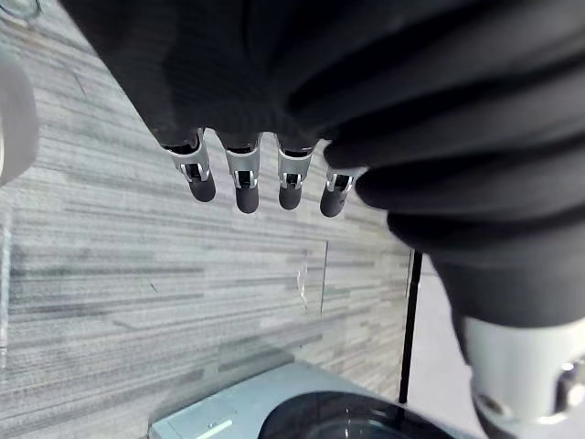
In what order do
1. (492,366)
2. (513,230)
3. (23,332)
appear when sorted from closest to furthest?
(513,230), (492,366), (23,332)

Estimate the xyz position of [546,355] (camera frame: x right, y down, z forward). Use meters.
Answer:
(0.090, 0.046, 0.100)

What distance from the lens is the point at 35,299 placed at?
18.02 inches

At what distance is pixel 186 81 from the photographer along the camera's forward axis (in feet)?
0.26

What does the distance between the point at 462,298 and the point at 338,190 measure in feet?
0.26

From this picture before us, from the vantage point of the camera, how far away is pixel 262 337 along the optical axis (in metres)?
0.80

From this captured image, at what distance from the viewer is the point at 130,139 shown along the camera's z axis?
540 millimetres

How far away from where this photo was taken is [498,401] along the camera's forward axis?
0.12 m

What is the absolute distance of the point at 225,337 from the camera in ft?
2.35

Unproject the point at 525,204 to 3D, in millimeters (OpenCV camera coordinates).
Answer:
(50, -5, 61)

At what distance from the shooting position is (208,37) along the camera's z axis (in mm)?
64

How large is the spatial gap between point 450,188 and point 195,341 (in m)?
0.71

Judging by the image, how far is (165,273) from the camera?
0.60m

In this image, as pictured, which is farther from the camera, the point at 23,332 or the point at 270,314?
the point at 270,314

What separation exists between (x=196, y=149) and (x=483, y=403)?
18.1 cm

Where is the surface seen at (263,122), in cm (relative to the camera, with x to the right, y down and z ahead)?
(-1.2, -3.5, 9.2)

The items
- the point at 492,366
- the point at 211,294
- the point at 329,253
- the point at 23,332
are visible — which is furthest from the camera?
the point at 329,253

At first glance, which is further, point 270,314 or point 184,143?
point 270,314

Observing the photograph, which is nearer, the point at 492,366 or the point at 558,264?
the point at 558,264

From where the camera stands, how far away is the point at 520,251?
63mm

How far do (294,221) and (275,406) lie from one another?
0.49 metres

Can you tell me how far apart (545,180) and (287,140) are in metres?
0.08

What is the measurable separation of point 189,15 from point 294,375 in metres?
0.84
